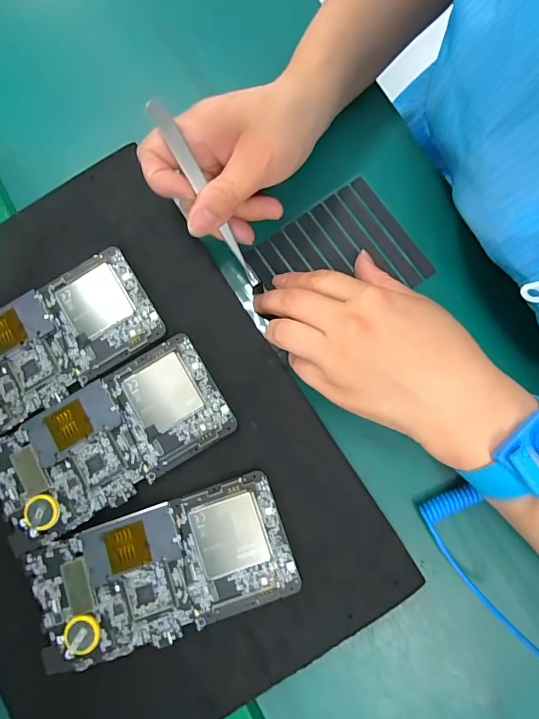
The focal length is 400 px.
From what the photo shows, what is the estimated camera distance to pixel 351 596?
24.9 centimetres

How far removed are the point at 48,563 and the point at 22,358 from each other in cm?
12.8

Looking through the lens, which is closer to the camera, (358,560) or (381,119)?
(358,560)

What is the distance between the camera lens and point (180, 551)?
0.244 metres

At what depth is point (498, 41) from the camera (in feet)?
0.662

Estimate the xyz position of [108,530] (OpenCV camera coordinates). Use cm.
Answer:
(-9.8, 10.3, 24.3)

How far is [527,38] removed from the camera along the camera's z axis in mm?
186

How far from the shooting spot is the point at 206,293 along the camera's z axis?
26.9cm

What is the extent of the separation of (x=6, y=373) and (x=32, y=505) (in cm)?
8.5

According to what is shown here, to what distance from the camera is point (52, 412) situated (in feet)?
0.819

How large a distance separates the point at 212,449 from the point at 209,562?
0.066 meters

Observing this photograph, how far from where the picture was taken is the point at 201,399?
256mm

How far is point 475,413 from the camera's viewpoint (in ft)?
0.683

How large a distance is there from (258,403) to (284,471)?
45mm

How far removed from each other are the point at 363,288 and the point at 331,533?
0.490ft

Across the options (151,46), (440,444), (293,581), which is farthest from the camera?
(151,46)

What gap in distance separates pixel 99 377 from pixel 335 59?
24.9 cm

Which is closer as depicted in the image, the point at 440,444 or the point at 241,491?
the point at 440,444

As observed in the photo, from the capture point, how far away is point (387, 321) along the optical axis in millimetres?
220

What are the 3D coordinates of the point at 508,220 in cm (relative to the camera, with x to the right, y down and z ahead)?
(11.9, -7.0, 20.7)

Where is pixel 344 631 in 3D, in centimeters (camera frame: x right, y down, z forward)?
(4.3, 15.9, 24.6)

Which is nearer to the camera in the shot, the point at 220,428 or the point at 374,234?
the point at 220,428

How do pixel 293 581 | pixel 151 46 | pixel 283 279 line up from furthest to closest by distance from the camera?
pixel 151 46 → pixel 283 279 → pixel 293 581
